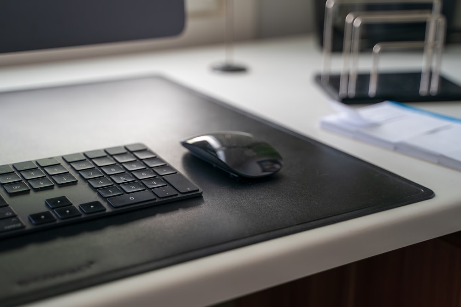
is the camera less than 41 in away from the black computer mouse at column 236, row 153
Yes

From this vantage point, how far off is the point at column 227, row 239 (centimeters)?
59 cm

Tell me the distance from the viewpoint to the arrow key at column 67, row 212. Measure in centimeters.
61 cm

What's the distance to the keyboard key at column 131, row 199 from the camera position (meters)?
0.63 m

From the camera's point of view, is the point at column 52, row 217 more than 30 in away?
No

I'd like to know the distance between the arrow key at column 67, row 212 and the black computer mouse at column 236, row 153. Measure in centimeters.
16 cm

